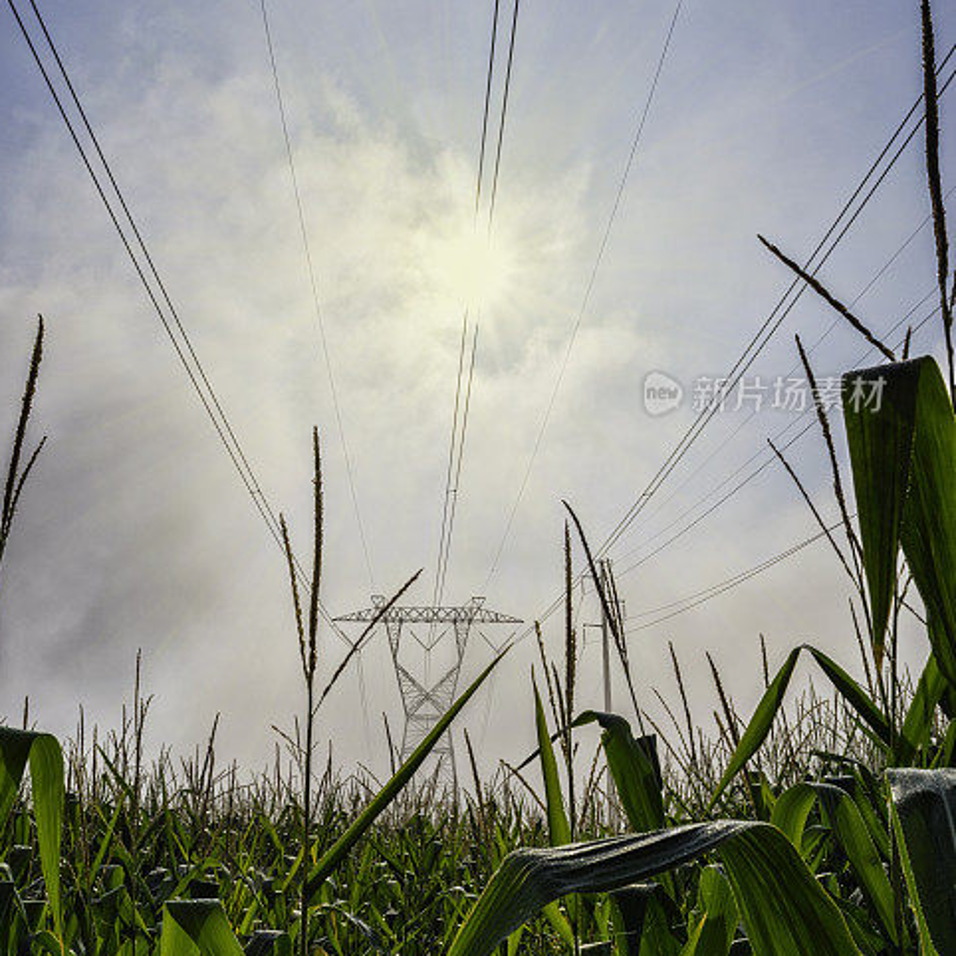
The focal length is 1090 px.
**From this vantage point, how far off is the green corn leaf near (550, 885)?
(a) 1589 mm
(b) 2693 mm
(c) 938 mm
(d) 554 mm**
c

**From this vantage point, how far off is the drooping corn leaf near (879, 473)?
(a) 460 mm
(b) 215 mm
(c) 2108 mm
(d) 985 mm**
d

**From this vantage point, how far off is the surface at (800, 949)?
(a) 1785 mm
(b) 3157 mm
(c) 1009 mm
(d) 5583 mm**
c

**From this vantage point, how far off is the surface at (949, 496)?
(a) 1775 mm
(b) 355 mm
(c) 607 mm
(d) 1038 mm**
d

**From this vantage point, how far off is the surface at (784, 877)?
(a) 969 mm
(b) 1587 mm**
a

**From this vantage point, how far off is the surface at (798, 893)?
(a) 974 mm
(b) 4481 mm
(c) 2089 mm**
a

